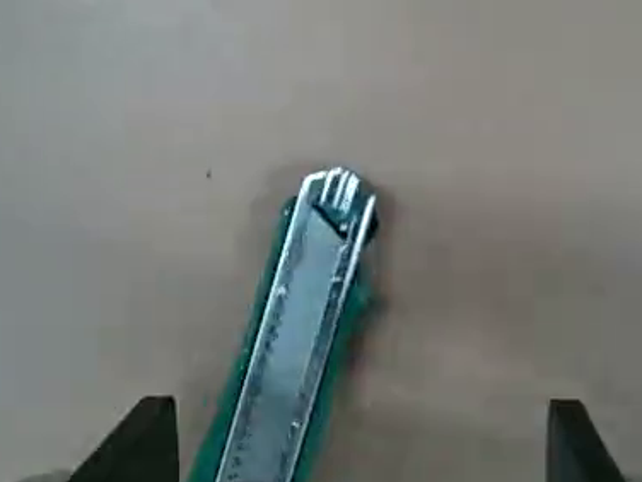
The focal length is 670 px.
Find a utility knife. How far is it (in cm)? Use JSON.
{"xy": [289, 368], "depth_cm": 18.2}
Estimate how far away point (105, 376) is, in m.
0.198
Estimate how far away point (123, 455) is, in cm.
11.4
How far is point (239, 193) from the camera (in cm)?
19.4
